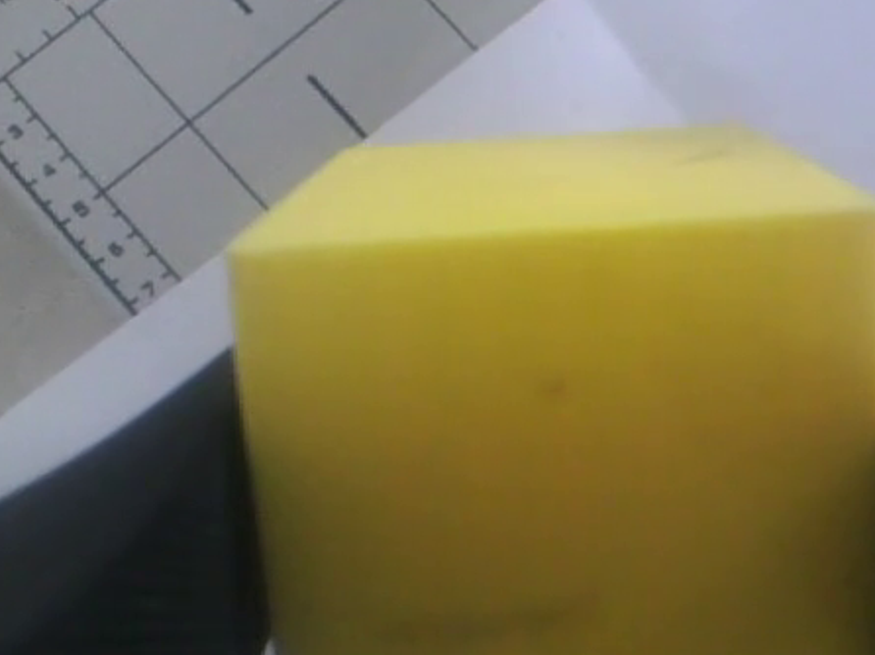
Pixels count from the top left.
What translation, sideways and vertical only, points the jaws at the yellow cube @ <562, 379> (centimetres)? Tell me briefly.
Move the gripper 0.0 cm to the right and 2.2 cm up.
What depth would a depth sensor at the camera report for the yellow cube @ <562, 379> (centimetres)? Tell me briefly.
Its depth is about 8.9 cm.
